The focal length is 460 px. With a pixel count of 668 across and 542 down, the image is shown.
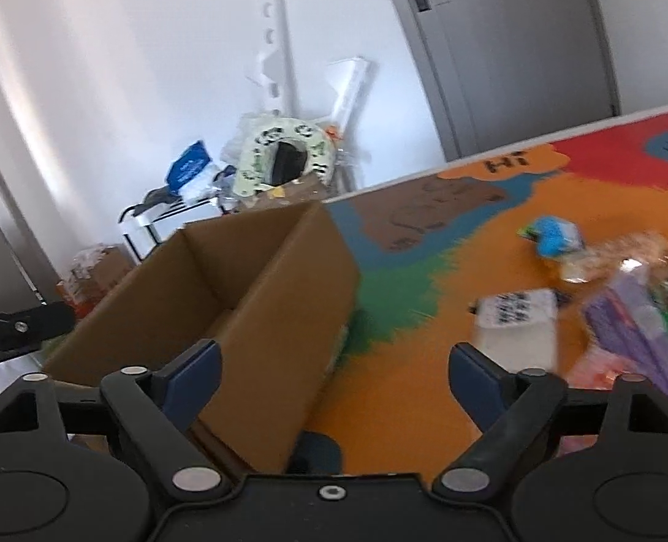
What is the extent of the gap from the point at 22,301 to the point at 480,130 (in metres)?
2.801

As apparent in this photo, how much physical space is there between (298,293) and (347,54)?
1.765 metres

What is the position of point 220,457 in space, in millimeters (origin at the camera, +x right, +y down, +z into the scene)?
(-57, 95, 215)

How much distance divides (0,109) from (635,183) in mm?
3027

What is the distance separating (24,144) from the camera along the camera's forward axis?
7.420ft

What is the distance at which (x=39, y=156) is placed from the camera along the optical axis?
2264 millimetres

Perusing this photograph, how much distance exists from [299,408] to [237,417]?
55 millimetres

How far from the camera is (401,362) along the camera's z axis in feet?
1.039

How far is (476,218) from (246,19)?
68.70 inches

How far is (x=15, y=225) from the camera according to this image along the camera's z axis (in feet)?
7.512

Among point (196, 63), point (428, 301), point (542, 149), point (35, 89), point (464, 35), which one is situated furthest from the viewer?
point (35, 89)

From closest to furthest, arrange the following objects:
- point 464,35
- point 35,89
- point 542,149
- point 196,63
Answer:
1. point 542,149
2. point 464,35
3. point 196,63
4. point 35,89

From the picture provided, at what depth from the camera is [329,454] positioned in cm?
26.9

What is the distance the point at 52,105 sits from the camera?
2.085 meters

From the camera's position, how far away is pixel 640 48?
49.93 inches

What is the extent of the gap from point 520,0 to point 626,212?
1.692m

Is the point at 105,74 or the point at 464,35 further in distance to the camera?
the point at 105,74

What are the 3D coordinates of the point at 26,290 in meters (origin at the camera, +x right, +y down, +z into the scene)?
(-1.938, 0.157, 2.433)

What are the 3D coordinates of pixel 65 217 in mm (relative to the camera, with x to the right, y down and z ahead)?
(-1657, -304, 2473)

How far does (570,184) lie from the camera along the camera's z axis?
42.4cm

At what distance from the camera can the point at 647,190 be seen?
362 millimetres

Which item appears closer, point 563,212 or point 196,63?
point 563,212
